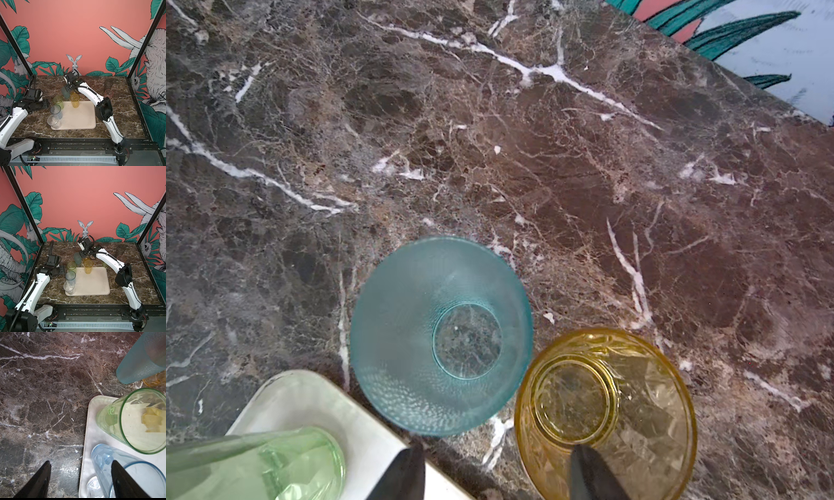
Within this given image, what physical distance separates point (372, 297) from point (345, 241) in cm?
14.7

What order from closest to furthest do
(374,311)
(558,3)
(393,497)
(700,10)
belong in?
(393,497) → (374,311) → (700,10) → (558,3)

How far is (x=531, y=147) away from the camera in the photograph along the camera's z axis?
0.990ft

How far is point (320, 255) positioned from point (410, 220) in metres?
0.07

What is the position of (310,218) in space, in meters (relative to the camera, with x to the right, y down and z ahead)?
(-0.155, -0.023, 0.289)

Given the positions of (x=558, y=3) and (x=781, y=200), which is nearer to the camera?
(x=781, y=200)

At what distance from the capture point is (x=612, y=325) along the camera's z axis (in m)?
0.26

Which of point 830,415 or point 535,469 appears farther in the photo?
point 830,415

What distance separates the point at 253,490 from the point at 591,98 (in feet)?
1.08

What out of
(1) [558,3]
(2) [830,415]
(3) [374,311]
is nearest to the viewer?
(3) [374,311]

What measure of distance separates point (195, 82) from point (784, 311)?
52.3 centimetres

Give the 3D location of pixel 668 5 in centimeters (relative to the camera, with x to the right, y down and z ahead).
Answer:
(14.7, -19.9, 32.3)

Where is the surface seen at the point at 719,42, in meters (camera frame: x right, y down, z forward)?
(0.190, -0.168, 0.319)

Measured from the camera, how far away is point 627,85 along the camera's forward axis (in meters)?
0.31

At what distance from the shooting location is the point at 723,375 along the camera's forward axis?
0.832ft

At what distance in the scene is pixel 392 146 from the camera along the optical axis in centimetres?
30.5

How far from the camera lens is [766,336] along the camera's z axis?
0.26m

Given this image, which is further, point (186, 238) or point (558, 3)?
point (558, 3)

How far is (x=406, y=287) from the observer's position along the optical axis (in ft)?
0.52

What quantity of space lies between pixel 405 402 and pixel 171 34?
41.6 centimetres

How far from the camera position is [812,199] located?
11.26 inches

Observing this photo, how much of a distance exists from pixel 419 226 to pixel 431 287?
137 millimetres

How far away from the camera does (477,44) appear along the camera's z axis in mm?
328
